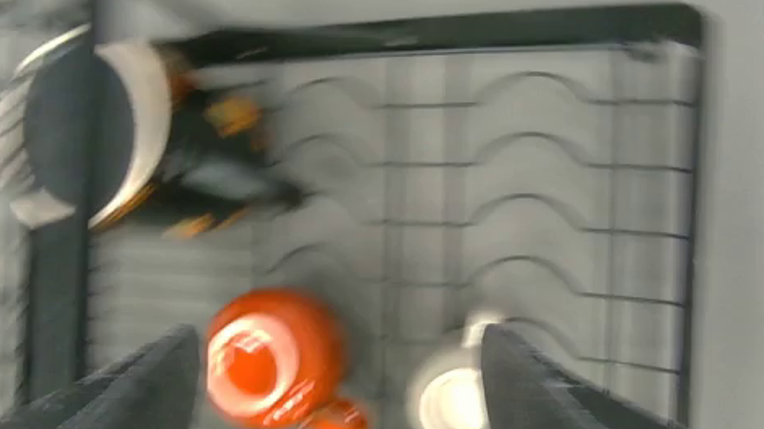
Would moving the small orange cup left or right bring it to the horizontal centre of the image?
right
What should the robot do to move the beige mug near (452, 408) to where the small orange cup near (264, 359) is? Give the distances along the camera's left/right, up/down and forward/back. I need it in centimeters.
left 9.8 centimeters / up 1.9 centimeters / forward 3.0 centimeters
